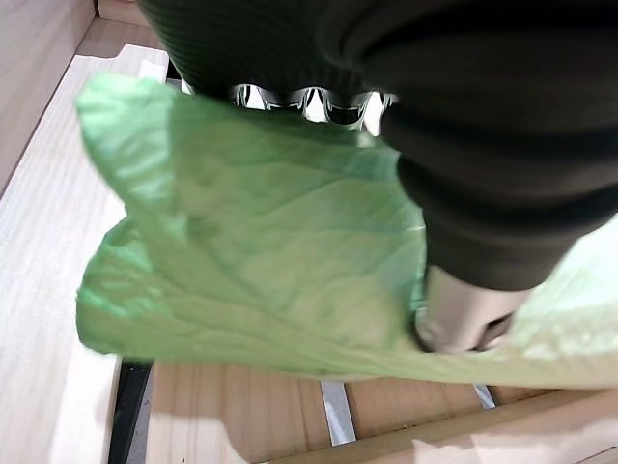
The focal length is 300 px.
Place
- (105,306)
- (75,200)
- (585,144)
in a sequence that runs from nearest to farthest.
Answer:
(585,144), (105,306), (75,200)

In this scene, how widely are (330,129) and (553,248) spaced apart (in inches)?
3.32

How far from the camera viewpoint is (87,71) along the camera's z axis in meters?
0.201

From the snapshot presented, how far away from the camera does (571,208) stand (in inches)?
2.11

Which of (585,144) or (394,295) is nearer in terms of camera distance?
(585,144)

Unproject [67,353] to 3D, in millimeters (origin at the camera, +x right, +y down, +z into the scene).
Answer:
(-95, 40, 115)

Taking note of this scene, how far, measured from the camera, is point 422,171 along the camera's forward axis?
63 millimetres

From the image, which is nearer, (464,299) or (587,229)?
(587,229)

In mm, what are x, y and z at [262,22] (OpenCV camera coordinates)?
(-10, -45, 59)

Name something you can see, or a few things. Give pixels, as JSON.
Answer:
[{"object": "cabbage leaf", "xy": [262, 243]}]

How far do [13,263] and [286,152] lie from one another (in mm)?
118

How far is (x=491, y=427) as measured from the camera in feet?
0.361

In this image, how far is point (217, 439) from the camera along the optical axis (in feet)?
0.331

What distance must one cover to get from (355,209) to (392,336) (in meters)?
0.048

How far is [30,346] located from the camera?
0.112m

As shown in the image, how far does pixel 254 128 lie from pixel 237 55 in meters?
0.036

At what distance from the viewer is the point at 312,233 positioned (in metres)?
0.108

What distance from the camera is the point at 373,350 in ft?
0.334
